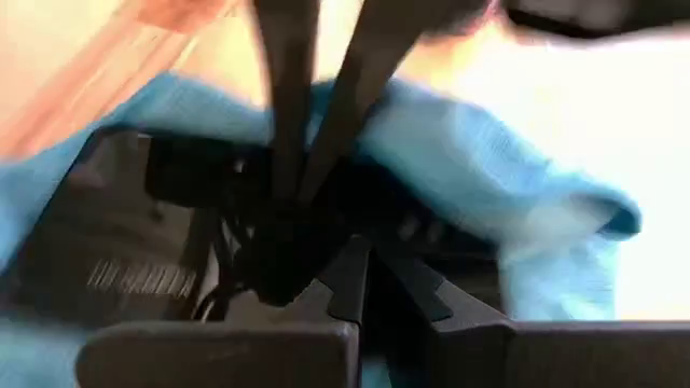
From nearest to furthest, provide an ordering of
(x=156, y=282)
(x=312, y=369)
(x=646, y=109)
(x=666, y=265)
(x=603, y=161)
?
(x=312, y=369)
(x=156, y=282)
(x=666, y=265)
(x=603, y=161)
(x=646, y=109)

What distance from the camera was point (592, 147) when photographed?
7.29 inches

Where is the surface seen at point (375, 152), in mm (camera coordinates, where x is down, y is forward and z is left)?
(-14, 124, -11)

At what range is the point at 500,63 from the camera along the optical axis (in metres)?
0.211

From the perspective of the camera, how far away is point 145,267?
10.3cm

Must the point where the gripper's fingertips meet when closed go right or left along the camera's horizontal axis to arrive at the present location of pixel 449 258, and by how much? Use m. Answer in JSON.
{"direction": "right", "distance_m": 0.025}

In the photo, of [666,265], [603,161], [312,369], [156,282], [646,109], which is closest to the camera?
[312,369]

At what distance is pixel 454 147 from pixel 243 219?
2.95 inches

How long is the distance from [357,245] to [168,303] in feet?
0.188

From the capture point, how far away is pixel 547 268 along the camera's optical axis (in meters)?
0.123

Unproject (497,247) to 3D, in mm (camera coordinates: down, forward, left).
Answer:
(19, 123, -54)

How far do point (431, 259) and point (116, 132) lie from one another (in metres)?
0.118

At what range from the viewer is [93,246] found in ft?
0.340

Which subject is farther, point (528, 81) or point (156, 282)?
point (528, 81)

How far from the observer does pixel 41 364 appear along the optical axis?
3.58 inches

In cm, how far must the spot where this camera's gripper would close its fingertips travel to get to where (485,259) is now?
4.0

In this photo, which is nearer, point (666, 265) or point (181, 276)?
point (181, 276)

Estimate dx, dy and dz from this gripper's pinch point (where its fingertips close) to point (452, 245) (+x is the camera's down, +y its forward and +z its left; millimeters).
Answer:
(-1, 12, -27)

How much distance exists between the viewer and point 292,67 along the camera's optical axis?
10.1 centimetres

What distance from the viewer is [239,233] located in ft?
0.371

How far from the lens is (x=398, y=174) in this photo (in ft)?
0.408

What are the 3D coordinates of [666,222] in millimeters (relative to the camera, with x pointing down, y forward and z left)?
(14, 166, -155)

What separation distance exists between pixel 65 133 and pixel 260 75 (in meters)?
0.081

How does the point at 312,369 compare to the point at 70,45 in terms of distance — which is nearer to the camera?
the point at 312,369

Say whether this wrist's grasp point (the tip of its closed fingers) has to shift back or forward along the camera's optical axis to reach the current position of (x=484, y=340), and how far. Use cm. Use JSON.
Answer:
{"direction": "back", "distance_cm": 6.9}

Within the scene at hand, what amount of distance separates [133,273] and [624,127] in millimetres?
252

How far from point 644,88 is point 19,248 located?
0.327 m
